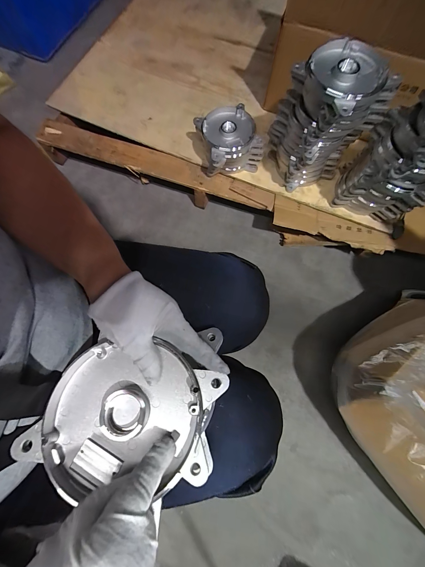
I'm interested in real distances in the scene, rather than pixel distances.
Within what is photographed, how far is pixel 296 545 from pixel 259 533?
0.275ft

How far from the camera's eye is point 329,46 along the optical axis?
17.04 inches

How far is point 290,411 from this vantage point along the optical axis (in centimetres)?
59.7

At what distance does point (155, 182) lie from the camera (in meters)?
0.781

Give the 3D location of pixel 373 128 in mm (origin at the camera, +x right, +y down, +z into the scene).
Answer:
(330, -318, 487)

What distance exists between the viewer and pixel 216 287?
0.974 feet

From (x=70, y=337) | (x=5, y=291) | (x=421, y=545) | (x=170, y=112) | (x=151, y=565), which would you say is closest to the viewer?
(x=151, y=565)

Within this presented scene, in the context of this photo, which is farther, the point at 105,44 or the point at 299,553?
the point at 105,44

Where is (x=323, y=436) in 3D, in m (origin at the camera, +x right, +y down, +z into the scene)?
(0.272, 0.373, 0.582)

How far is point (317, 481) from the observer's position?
55.8 cm

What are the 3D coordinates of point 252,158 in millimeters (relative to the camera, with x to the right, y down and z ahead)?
(109, -336, 642)

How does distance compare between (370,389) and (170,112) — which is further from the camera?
(170,112)

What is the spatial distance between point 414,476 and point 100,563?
48.5 cm

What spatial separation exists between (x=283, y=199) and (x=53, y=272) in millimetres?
583

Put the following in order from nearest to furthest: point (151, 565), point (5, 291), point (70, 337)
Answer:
point (151, 565), point (5, 291), point (70, 337)

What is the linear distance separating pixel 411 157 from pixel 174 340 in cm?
52.1

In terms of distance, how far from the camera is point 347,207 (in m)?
0.626

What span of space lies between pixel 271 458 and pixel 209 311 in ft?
0.597

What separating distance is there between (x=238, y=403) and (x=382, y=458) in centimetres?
35.6

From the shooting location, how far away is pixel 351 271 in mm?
706

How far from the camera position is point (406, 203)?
1.751 ft

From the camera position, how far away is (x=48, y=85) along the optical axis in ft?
3.215
